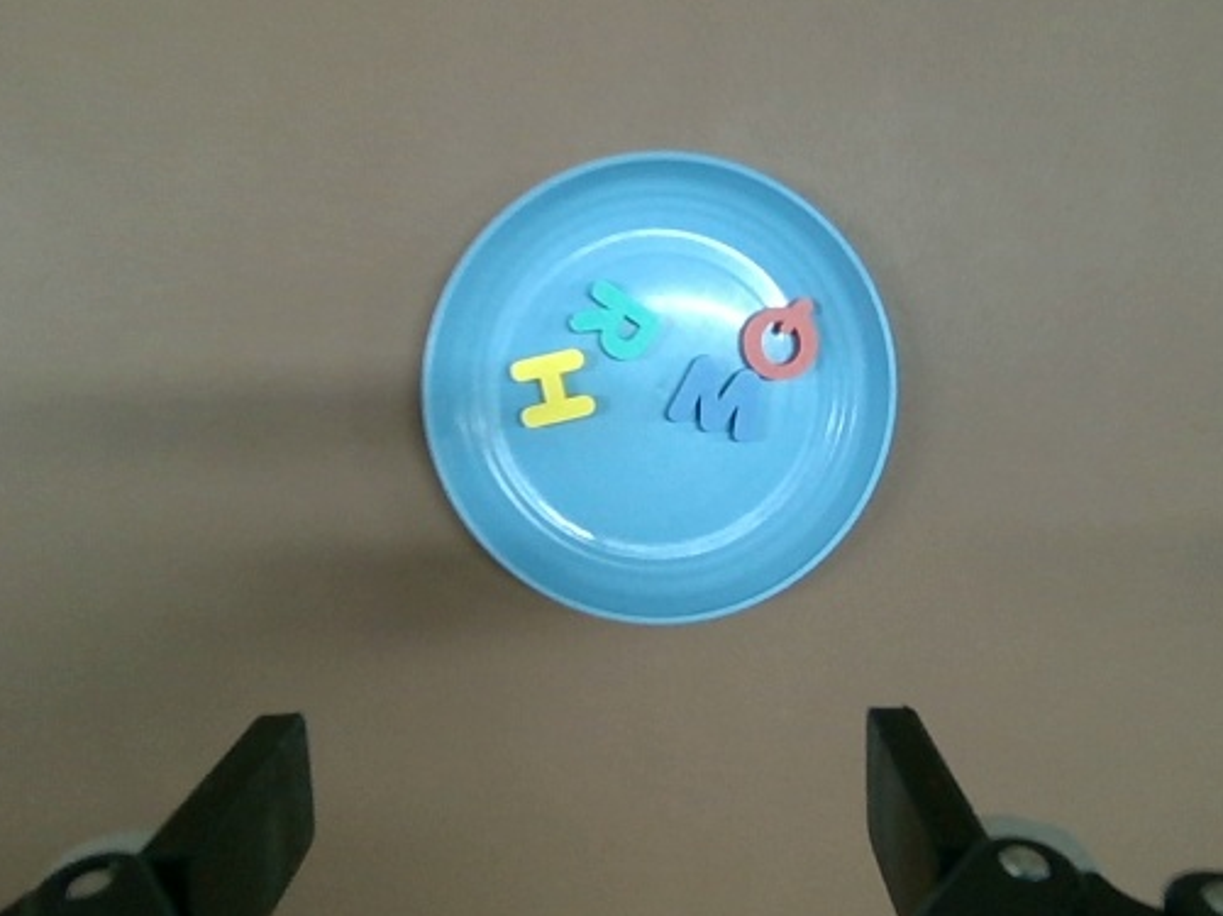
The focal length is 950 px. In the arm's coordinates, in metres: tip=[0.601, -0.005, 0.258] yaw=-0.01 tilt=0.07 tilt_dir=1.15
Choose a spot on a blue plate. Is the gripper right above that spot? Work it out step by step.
Blue plate: at (660, 448)
Going straight down, the gripper lands at: (606, 484)
Error right in the image ≈ 0.024 m
Error up in the image ≈ 0.015 m
Image right, in the arm's axes = (cos(yaw), sin(yaw)) = (cos(-0.01), sin(-0.01)) = (1.000, -0.010)
Image up, in the arm's axes = (-sin(yaw), cos(yaw)) = (0.010, 1.000)
Move = error right × image right + error up × image up = 0.024 × (1.000, -0.010) + 0.015 × (0.010, 1.000) = (0.024, 0.015) m
Target = tip + move = (0.601, -0.005) + (0.024, 0.015) = (0.625, 0.010) m
Length of the move = √(0.024² + 0.015²) = 0.028 m
Lined up (within 0.02 m)? 0.028 ≥ 0.02, so no
